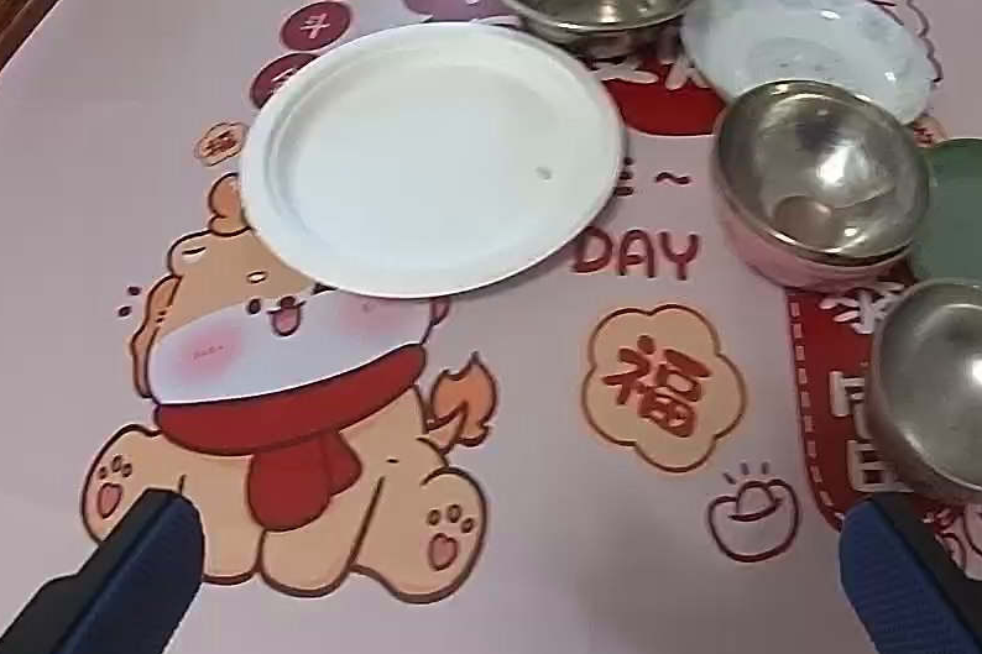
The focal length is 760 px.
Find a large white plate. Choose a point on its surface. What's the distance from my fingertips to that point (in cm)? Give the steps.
Where the fingertips would meet: at (512, 482), depth: about 13.1 cm
Large white plate: at (426, 162), depth: about 45.9 cm
Ahead = object depth - fingertip depth = 45.9 - 13.1 = 32.8 cm
Right of the fingertips: about -5.3 cm
Down from the fingertips: about -10.9 cm
Straight-line distance = sqrt(ahead^2 + right^2 + down^2) = sqrt(32.8^2 + (-5.3)^2 + (-10.9)^2) = 35.0 cm
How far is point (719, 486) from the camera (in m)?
0.338
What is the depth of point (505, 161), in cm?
45.8
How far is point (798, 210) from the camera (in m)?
0.392
